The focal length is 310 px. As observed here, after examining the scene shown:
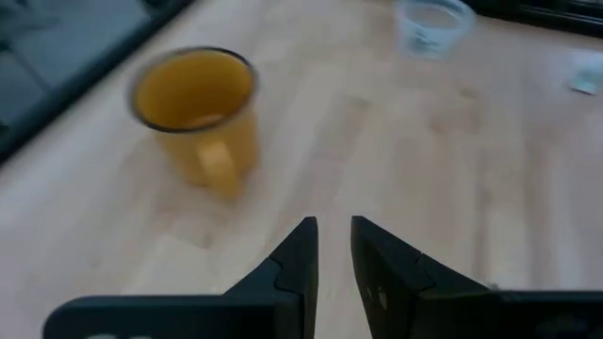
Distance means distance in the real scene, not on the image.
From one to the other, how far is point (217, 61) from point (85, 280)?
235mm

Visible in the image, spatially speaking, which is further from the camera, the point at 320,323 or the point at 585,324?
the point at 320,323

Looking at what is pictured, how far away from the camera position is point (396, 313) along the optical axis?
0.068 m

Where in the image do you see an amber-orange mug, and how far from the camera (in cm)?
[193, 104], 33.8 cm

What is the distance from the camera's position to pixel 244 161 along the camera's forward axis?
31.6cm

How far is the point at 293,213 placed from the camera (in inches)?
12.12

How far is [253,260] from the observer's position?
0.918ft

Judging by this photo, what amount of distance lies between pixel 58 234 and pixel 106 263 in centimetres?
6.2

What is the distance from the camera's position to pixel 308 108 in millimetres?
395

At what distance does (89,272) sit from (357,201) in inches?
10.20

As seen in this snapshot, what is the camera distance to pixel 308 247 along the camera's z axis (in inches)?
3.14

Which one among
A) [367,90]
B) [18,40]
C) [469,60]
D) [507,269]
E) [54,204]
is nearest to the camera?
[507,269]

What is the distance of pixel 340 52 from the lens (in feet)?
1.528

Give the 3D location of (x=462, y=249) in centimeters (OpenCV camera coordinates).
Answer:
(15.1, 7.3, 29.0)

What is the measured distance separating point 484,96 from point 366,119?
0.176 metres

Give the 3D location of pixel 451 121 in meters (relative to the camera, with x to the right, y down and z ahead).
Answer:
(0.188, -0.066, 0.387)

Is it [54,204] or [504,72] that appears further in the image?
[504,72]

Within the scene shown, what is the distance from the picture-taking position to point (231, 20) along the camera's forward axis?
51.1 cm
